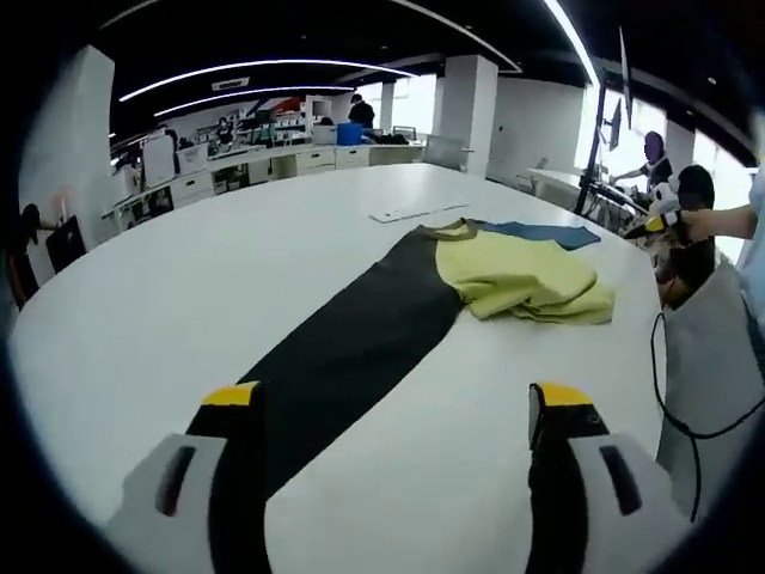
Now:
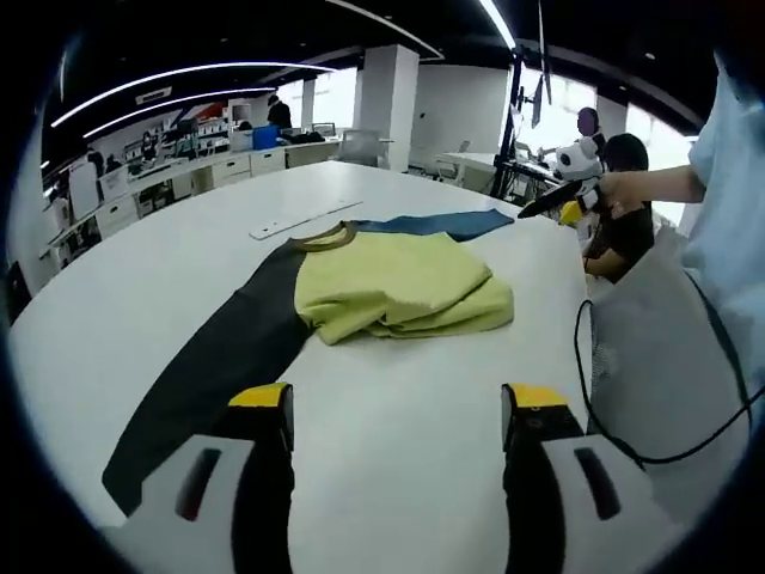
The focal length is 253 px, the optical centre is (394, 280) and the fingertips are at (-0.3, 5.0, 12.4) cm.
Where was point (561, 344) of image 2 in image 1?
[643, 346]
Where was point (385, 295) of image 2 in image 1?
[536, 280]
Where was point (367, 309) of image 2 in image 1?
[515, 291]
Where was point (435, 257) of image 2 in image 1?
[553, 259]
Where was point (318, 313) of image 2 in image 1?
[473, 290]
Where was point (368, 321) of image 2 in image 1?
[515, 302]
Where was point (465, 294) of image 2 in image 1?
[582, 291]
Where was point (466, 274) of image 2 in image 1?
[582, 274]
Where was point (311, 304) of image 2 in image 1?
[463, 282]
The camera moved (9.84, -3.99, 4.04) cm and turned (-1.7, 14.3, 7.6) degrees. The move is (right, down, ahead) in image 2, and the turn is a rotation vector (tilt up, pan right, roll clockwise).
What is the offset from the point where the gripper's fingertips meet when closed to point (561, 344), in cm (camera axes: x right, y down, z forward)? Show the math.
Match in image 1: (643, 346)
Lens distortion: large, but it has little effect on this depth
Corrected for the turn = (643, 346) rotated by (1.7, -14.3, -7.6) degrees = (545, 303)
Shift in y = 303 − 344 = -41 px
Pixels from centre = 303 − 280 = 23 px
Depth = (focal length × move down − pixels from centre × move ahead) / shift = (253 × (-3.99) − 23 × 4.04) / (-41) = (-1009.47 − 92.92) / (-41) = -1102.39 / (-41) = 26.9 cm
Right of the camera ≈ 21.8 cm
Down from the camera ≈ 8.3 cm
From the fingertips = (right, down, depth) − fingertips = (21.8, 8.3, 26.9) − (-0.3, 5.0, 12.4) = (22.1, 3.3, 14.5) cm
Between the fingers? no
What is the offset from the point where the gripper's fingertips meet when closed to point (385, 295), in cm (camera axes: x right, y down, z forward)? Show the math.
Match in image 1: (536, 280)
Lens distortion: too large to triangulate
Estimated depth ≈ 24.3 cm
Right of the camera = (x − centre x) × depth / focal length = (385 − 394) × 24.3 / 253 = -0.9 cm
Down from the camera = (y − centre y) × depth / focal length = (295 − 280) × 24.3 / 253 = 1.4 cm
From the fingertips = (right, down, depth) − fingertips = (-0.9, 1.4, 24.3) − (-0.3, 5.0, 12.4) = (-0.6, -3.6, 11.9) cm
Between the fingers? no
